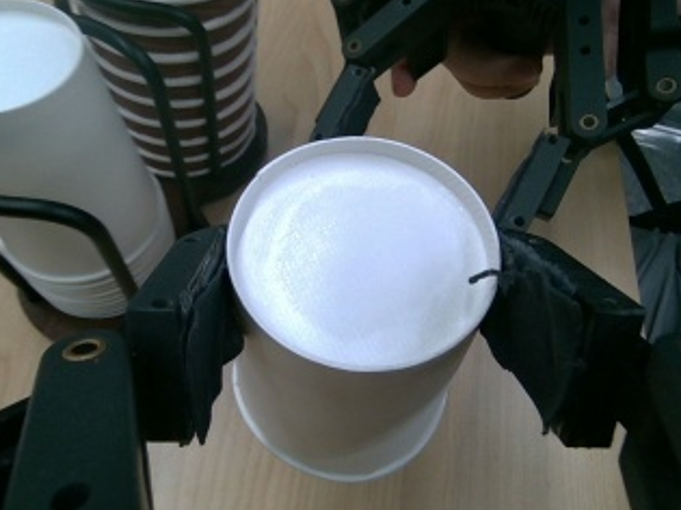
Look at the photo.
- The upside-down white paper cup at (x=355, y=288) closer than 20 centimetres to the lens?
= Yes
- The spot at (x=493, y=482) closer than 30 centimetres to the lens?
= Yes
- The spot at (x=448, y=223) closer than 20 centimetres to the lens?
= Yes
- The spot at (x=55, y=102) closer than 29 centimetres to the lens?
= Yes
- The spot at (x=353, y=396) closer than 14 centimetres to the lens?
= Yes
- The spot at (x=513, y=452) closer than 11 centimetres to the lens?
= No
